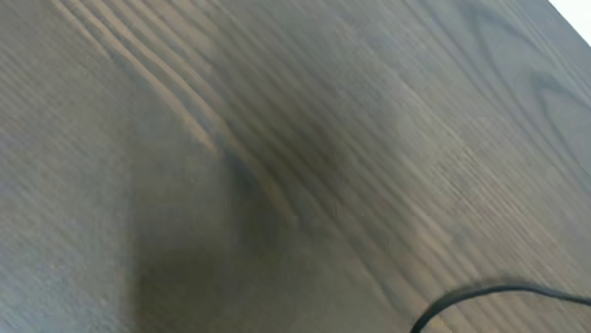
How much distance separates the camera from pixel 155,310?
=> 9.8 in
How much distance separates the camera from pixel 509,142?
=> 15.2 in
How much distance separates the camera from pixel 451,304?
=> 12.4 in
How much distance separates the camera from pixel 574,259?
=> 14.7 in
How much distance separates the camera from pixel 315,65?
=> 13.3 in
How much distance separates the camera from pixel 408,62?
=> 14.6 in
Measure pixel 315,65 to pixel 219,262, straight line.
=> 5.8 in
